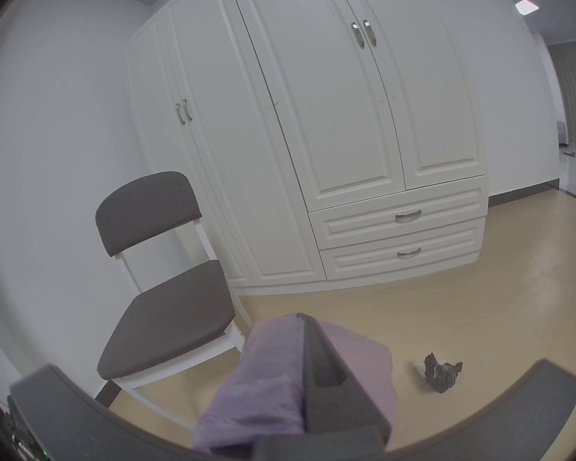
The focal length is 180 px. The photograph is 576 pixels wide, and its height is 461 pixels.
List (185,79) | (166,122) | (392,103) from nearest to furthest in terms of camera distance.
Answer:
(392,103), (185,79), (166,122)

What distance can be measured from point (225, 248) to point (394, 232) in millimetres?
818

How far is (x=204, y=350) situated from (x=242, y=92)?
0.83 metres

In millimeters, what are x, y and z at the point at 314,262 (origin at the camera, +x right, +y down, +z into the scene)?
(124, 151, 831)

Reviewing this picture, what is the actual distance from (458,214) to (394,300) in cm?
45.9

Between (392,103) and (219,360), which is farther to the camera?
(219,360)

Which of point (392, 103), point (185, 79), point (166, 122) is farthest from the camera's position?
point (166, 122)

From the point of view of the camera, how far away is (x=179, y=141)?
71.9 cm

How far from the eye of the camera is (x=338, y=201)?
2.217ft

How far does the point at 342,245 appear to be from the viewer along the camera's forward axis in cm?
75.3

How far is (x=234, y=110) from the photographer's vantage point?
0.61 metres

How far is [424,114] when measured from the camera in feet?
1.50

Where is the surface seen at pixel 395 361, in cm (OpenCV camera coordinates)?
(35.4, 44.0, 46.1)

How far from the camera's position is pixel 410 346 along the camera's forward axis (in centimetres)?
48.2

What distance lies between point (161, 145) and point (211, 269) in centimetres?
72.1

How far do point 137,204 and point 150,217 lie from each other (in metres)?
0.07

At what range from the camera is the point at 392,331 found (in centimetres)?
56.6

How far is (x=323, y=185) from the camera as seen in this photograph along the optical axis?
2.184ft

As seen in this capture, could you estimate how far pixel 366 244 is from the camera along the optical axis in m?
0.73

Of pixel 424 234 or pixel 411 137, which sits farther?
pixel 424 234

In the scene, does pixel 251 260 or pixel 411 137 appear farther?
pixel 251 260

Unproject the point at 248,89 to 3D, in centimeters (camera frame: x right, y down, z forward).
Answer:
(-15.4, -53.5, 56.3)

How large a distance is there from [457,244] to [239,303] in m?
1.01
